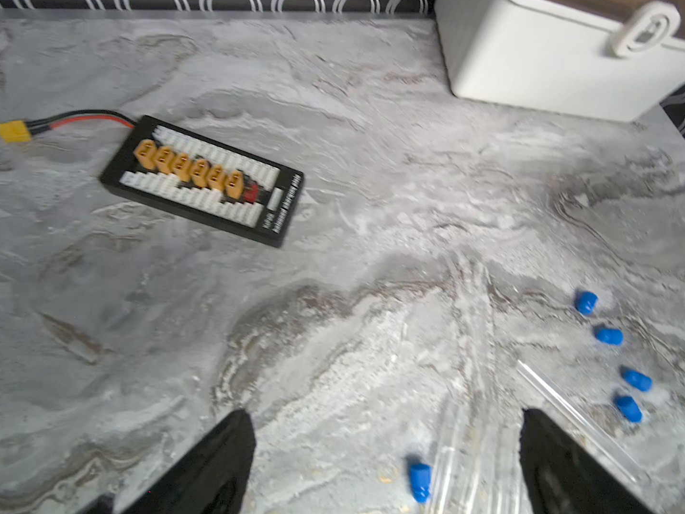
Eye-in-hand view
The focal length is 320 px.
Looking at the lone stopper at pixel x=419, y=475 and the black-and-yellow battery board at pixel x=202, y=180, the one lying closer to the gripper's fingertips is the lone stopper.
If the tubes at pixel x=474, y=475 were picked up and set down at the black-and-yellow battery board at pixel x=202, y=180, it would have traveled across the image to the left.
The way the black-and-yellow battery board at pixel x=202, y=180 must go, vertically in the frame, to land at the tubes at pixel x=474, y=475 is down.
